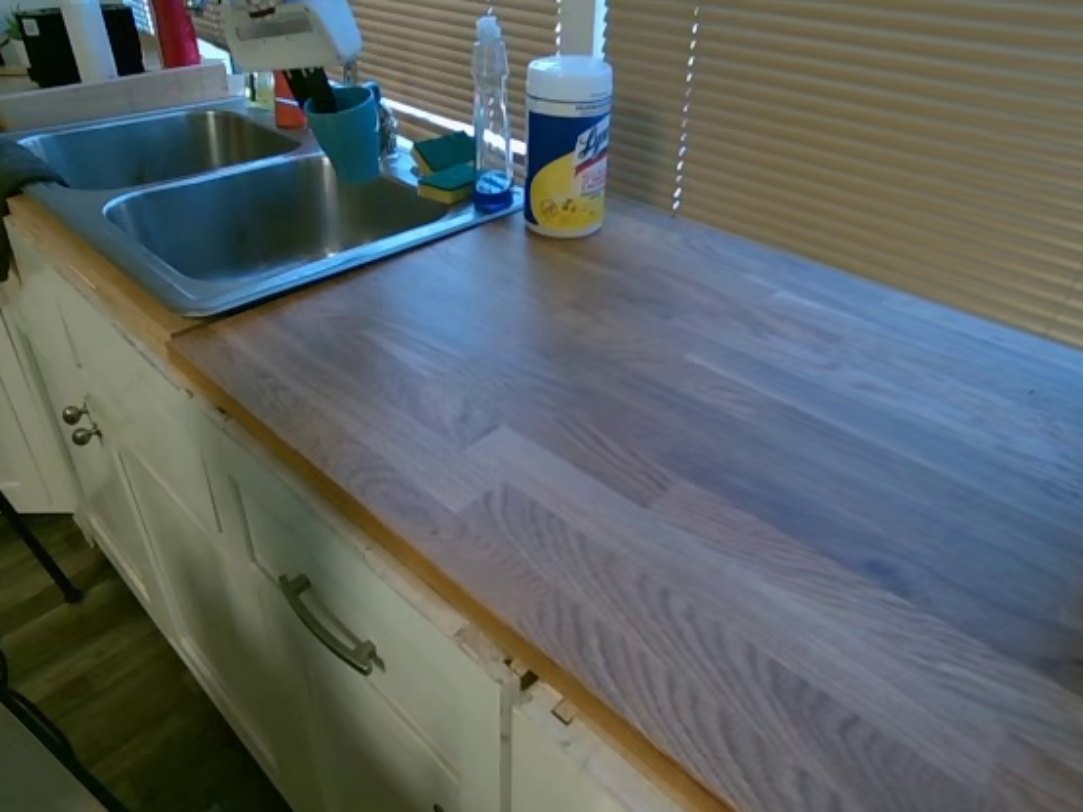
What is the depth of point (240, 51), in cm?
92.2
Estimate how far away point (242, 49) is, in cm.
91.8
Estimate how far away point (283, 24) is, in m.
0.851
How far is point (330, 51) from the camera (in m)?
0.830
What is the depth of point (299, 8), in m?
0.807
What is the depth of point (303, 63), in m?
0.870
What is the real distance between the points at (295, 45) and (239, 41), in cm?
10.3
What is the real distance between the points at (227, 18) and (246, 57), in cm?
4.7
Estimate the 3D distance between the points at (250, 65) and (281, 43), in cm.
8.0
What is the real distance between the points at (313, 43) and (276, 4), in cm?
5.3
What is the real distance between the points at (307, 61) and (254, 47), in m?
0.088
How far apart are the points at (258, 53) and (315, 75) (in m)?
0.078
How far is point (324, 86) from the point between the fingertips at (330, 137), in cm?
6.6
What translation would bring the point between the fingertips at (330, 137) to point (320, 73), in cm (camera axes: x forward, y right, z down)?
-5.6, 0.1, -6.1
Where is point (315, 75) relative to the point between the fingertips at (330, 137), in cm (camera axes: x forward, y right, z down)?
-6.3, -0.4, -5.6
